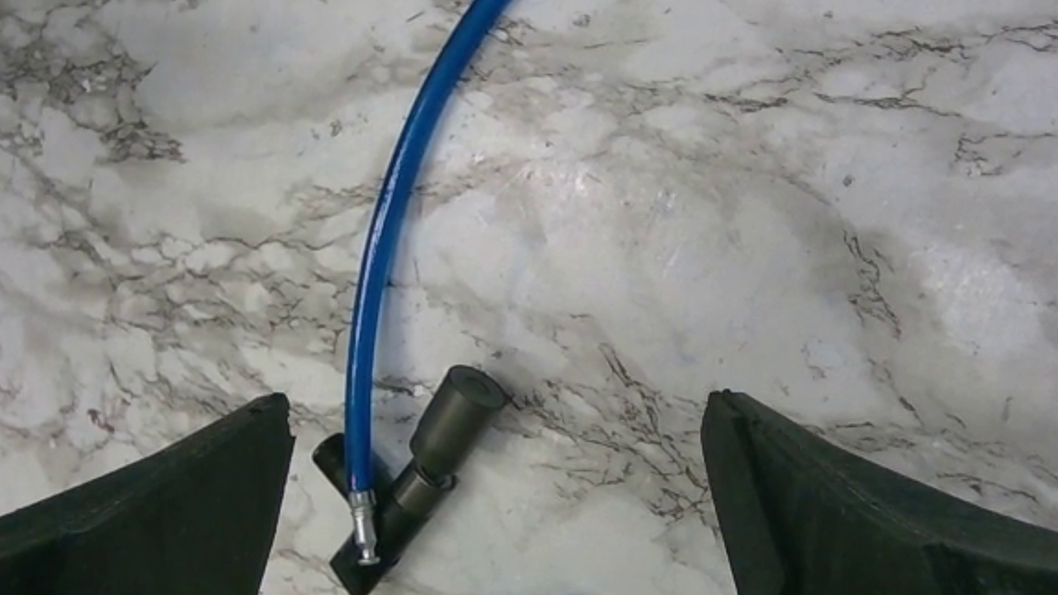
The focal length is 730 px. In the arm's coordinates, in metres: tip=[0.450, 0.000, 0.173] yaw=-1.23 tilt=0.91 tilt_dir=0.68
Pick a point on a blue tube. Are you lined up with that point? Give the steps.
Blue tube: at (423, 126)
Going straight down, the gripper lands at: (669, 352)
Offset right in the image ≈ -0.107 m
Offset up in the image ≈ 0.100 m
Image right, in the arm's axes = (cos(yaw), sin(yaw)) = (cos(-1.23), sin(-1.23)) = (0.334, -0.942)
Image up, in the arm's axes = (-sin(yaw), cos(yaw)) = (0.942, 0.334)
Move = offset right × image right + offset up × image up = -0.107 × (0.334, -0.942) + 0.100 × (0.942, 0.334) = (0.058, 0.134) m
Target = tip + move = (0.450, 0.000) + (0.058, 0.134) = (0.508, 0.134) m
Distance to move = √(0.058² + 0.134²) = 0.146 m
Lined up (within 0.02 m)? 0.146 ≥ 0.02, so no
